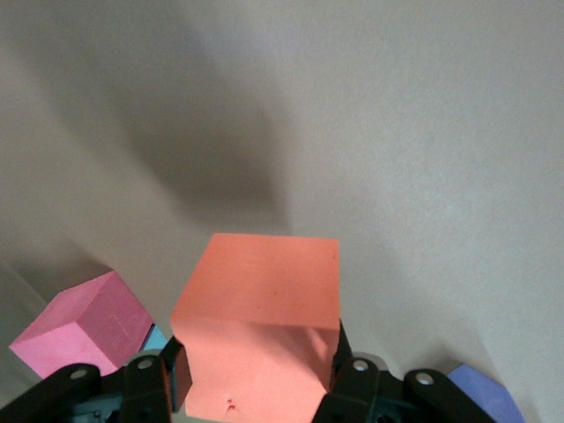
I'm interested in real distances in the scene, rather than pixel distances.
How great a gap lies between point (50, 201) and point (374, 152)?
0.778ft

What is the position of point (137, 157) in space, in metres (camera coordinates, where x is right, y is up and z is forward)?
(-0.101, 0.040, 0.234)

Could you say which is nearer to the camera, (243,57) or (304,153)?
(243,57)

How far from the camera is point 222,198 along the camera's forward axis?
24.4 centimetres

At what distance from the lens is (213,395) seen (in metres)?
0.135

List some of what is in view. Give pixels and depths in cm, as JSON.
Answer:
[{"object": "red block", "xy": [85, 327], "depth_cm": 23.4}, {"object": "orange block", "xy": [260, 330], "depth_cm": 11.6}]

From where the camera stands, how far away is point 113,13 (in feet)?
0.642

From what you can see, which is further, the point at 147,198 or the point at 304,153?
the point at 147,198

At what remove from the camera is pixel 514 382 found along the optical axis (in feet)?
1.012

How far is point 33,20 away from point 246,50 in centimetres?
12.6

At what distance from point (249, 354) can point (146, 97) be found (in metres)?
0.173

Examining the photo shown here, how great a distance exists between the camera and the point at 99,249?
0.884 ft

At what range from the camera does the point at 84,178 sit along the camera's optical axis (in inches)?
9.54

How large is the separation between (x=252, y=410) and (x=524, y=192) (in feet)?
0.722

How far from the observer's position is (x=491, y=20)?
0.187 metres

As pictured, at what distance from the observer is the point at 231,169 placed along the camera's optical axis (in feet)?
0.768

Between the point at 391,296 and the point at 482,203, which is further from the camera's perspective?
the point at 391,296

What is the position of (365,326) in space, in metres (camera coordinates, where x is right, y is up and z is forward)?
(0.068, -0.095, 0.290)
